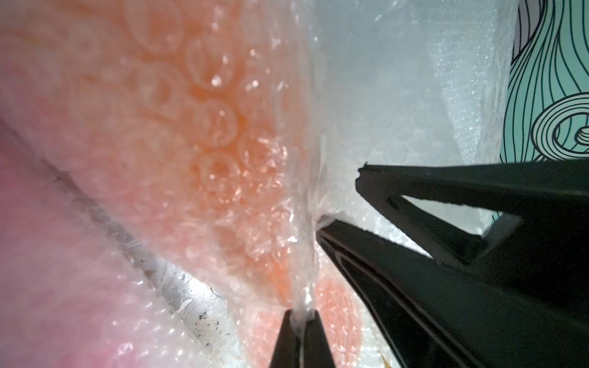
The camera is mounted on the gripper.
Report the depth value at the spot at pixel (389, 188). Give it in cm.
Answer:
11.3
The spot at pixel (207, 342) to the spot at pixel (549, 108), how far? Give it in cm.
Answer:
61.5
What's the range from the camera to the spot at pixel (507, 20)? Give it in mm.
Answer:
311
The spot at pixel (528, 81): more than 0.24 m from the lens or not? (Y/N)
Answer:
Y
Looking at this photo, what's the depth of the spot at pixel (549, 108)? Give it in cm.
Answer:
39.2
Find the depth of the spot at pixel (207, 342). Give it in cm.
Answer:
15.3
